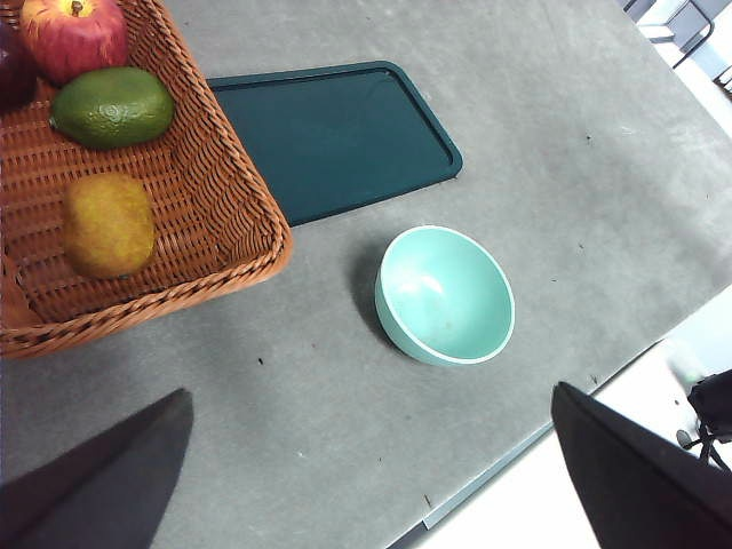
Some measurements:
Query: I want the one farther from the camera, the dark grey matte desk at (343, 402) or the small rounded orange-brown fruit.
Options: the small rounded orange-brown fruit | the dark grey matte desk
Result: the dark grey matte desk
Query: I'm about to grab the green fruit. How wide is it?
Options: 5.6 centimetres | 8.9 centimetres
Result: 5.6 centimetres
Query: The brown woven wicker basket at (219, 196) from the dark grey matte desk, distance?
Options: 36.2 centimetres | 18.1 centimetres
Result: 18.1 centimetres
